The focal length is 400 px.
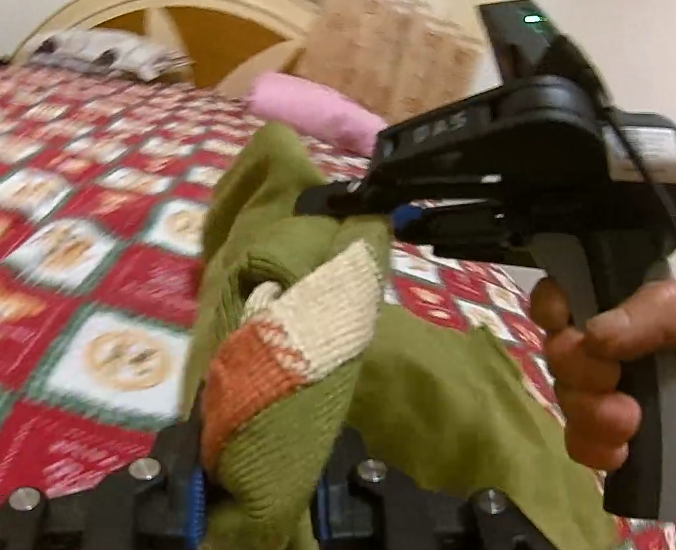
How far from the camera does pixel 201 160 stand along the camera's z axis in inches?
23.00

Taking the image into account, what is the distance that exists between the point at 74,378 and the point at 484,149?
8.42 inches

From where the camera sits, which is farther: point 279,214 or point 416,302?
point 416,302

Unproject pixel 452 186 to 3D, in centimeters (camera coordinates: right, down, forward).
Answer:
(4.4, -3.3, 14.4)

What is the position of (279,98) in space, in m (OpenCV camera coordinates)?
(-0.160, -0.545, 1.146)

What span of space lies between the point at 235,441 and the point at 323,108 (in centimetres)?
124.2

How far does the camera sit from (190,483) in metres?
0.070

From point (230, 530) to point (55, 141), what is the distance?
1.860 feet

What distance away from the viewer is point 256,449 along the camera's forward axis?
2.96 inches

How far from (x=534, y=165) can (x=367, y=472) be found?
0.101 metres

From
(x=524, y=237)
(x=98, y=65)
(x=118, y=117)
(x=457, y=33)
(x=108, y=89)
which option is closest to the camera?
(x=524, y=237)

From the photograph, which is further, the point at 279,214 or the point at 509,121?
the point at 279,214

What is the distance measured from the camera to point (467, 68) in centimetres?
164.7

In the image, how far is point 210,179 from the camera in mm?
525

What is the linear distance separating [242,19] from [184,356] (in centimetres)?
161.8

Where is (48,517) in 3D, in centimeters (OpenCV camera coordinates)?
(-5.4, 4.8, 5.2)

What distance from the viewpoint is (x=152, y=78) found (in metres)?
1.106

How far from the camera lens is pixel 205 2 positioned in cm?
131.3

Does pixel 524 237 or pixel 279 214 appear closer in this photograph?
pixel 524 237

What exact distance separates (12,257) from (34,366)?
116mm

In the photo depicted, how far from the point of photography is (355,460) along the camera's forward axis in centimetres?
8.6

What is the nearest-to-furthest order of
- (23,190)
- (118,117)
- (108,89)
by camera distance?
(23,190) → (118,117) → (108,89)

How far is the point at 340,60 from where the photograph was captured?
1521mm
